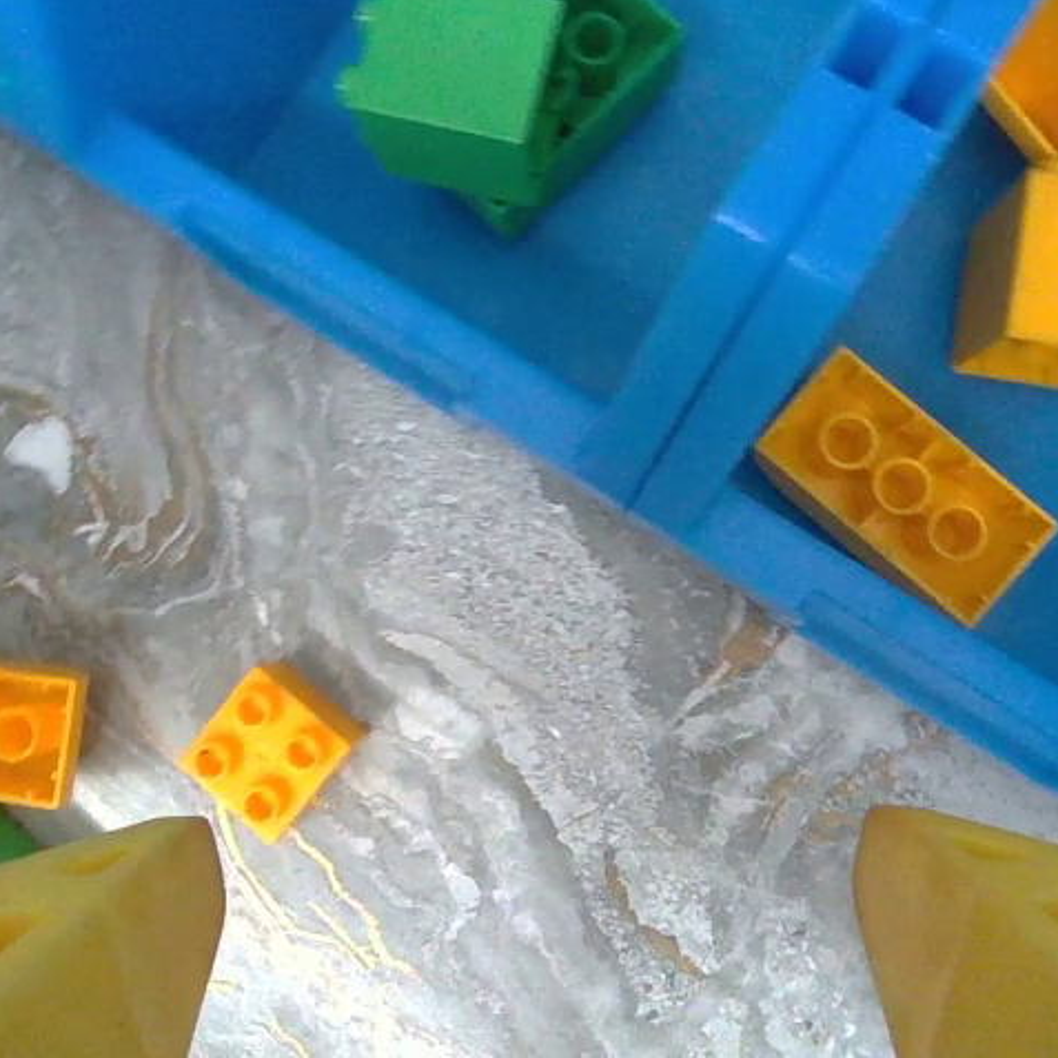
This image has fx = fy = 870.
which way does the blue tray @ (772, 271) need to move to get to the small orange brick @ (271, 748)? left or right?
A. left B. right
A. left
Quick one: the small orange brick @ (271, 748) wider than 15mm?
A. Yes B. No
A. Yes
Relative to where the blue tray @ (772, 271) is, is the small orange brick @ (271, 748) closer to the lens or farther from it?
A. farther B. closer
A. farther
